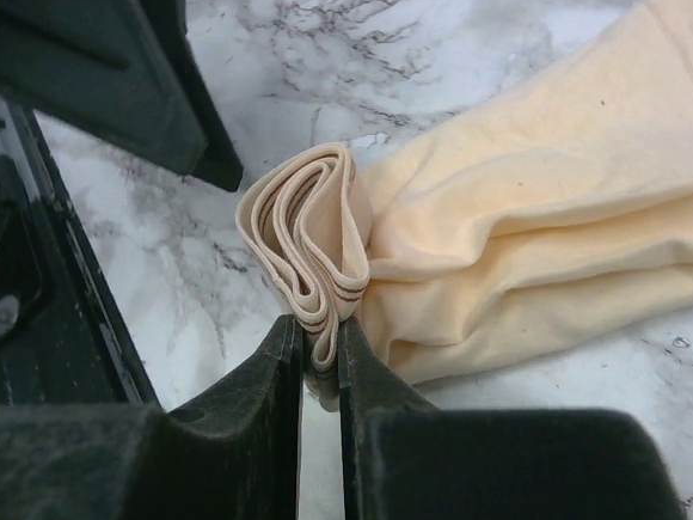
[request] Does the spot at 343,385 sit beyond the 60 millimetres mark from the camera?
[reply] yes
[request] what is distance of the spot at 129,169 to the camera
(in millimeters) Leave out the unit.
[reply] 307
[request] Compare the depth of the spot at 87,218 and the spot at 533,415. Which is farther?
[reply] spot at 87,218
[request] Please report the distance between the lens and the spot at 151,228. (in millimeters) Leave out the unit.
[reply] 271
